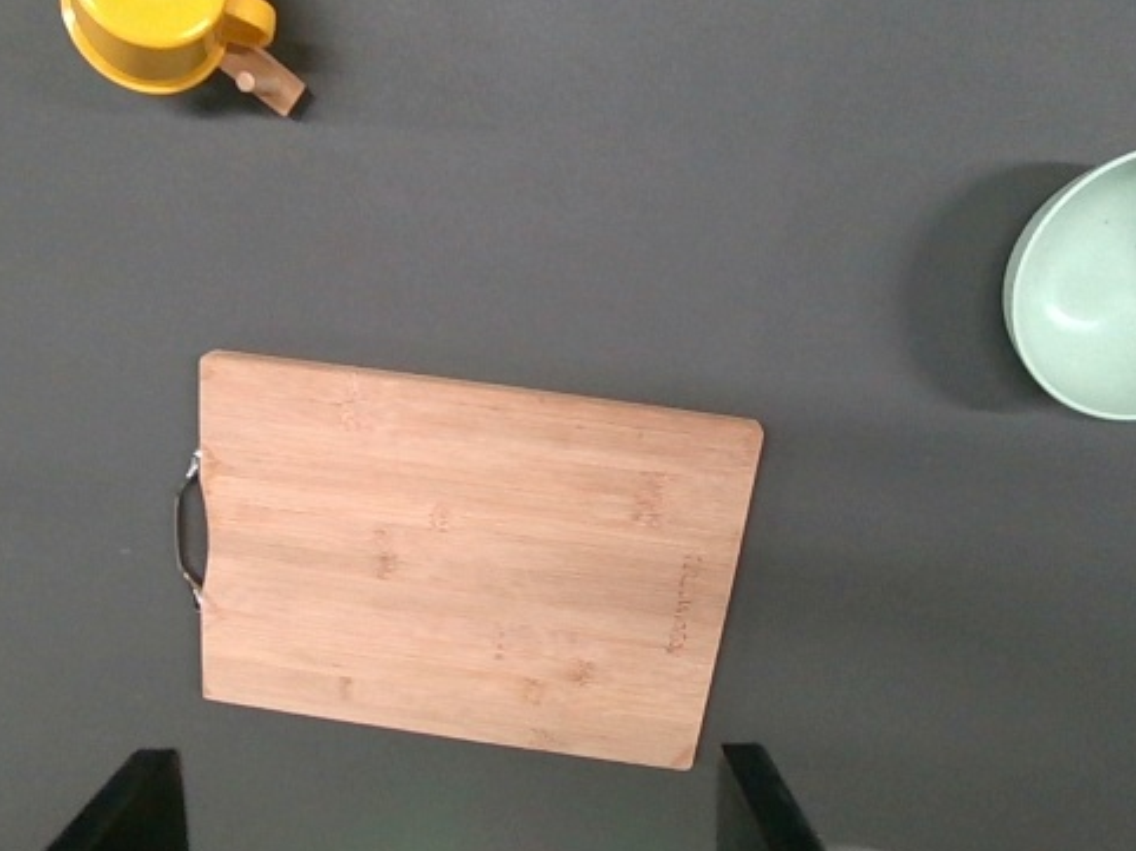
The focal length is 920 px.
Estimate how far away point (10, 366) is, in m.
0.56
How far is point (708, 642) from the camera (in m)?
0.57
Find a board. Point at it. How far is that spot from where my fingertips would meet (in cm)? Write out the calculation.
Where the fingertips would meet: at (454, 805), depth ≈ 16.4 cm
Board: at (448, 557), depth ≈ 56.4 cm
Ahead = object depth - fingertip depth = 56.4 - 16.4 = 40.0 cm
Right of the fingertips ≈ -2.8 cm
Down from the fingertips ≈ -0.2 cm
Distance = √(ahead² + right² + down²) = √(40.0² + (-2.8)² + (-0.2)²) = 40.1 cm
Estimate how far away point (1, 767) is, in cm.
66.0
